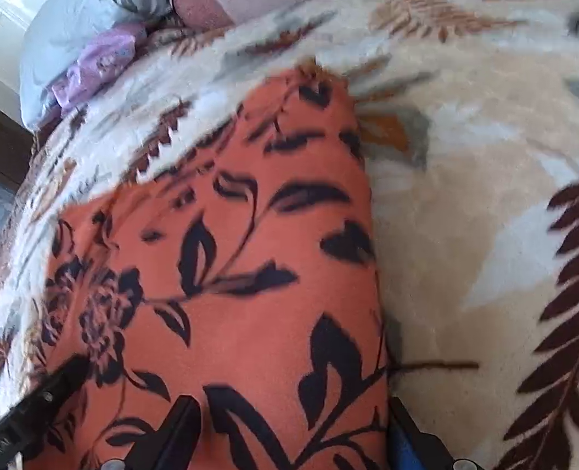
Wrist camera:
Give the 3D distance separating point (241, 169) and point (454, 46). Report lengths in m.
Approximately 0.212 m.
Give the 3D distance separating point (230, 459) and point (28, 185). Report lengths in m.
Approximately 0.769 m.
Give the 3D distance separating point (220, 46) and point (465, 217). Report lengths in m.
Approximately 0.421 m.
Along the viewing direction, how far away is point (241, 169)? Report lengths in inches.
Approximately 6.1 in.
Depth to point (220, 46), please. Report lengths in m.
Approximately 0.423 m.
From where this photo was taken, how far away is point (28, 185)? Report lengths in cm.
Approximately 57.9 cm.
